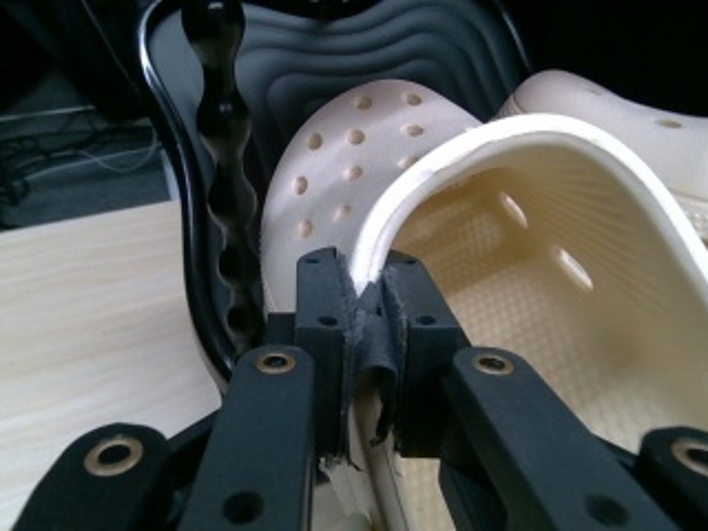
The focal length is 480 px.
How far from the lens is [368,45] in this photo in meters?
0.344

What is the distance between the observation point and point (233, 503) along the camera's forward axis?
0.049 meters

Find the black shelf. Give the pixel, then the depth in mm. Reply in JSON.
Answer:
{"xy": [379, 49], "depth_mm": 345}

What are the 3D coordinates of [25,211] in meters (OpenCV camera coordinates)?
(-1.103, -0.182, 1.524)

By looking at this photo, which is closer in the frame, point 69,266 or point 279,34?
point 279,34

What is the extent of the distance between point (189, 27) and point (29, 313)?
0.355 meters

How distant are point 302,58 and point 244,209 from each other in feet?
0.674

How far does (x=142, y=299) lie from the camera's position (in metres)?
0.400

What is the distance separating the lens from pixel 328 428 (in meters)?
0.082

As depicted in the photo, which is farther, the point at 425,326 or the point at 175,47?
the point at 175,47

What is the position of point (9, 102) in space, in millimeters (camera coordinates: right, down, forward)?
(-1318, -624, 1731)

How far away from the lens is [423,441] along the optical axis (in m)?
0.083

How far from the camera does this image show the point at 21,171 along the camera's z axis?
1706mm

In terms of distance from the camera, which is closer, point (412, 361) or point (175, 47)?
point (412, 361)

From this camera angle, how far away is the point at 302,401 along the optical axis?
64mm

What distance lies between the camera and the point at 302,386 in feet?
0.221

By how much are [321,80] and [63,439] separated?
0.294 metres
